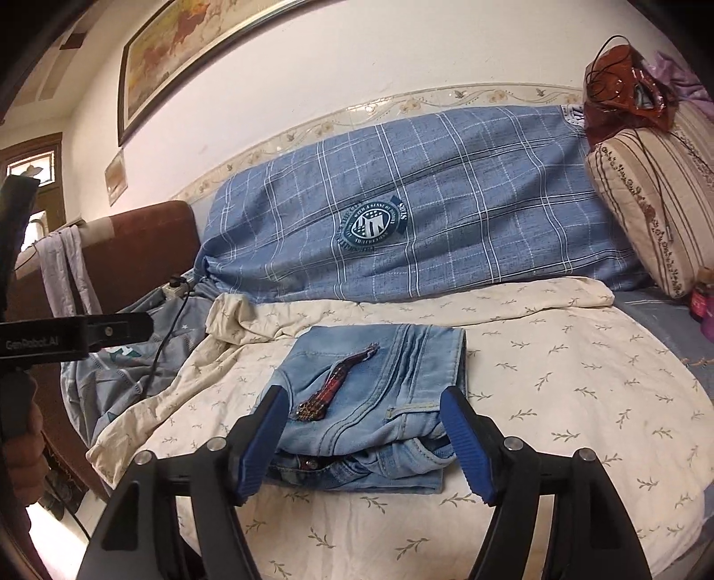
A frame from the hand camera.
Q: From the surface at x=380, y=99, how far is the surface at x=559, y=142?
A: 56.9 cm
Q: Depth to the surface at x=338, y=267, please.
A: 57.6 cm
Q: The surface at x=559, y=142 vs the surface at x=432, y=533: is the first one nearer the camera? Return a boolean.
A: false
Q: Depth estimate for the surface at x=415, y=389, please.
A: 23.8 cm
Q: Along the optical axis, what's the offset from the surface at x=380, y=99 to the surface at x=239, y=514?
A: -49.7 cm
